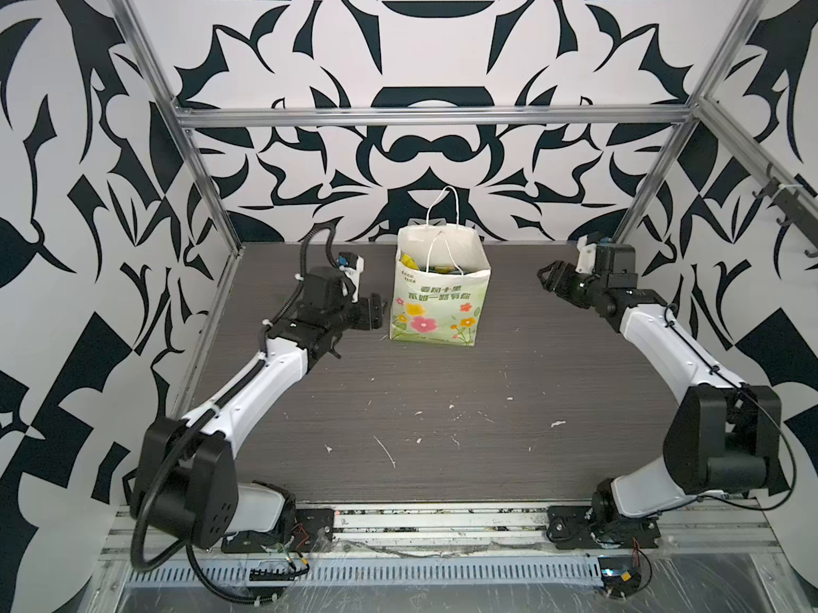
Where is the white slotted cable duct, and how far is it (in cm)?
(574, 569), 71.7 cm
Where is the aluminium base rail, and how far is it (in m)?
(735, 527), 0.765 m
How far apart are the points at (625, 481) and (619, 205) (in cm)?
80.8
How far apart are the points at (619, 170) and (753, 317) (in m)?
0.508
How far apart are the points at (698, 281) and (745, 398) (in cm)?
56.7
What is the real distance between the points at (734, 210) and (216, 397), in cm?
101.0
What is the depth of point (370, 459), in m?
0.841
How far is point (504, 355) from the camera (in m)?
1.012
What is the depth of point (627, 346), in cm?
62.3
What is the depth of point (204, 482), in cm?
41.6
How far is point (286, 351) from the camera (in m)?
0.573
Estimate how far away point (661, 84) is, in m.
0.916
